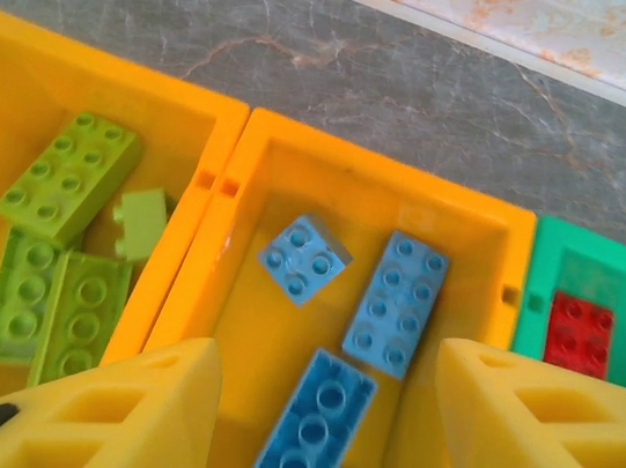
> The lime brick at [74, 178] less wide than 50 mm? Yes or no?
yes
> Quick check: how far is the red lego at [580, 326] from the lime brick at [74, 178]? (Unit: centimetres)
About 25.2 cm apart.
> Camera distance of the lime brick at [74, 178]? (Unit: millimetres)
The lime brick at [74, 178] sits about 208 mm away.
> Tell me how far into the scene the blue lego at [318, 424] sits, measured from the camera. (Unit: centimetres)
19.8 cm from the camera.
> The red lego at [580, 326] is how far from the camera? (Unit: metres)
Looks like 0.222 m.
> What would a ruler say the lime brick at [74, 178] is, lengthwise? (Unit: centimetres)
Approximately 6.2 cm.
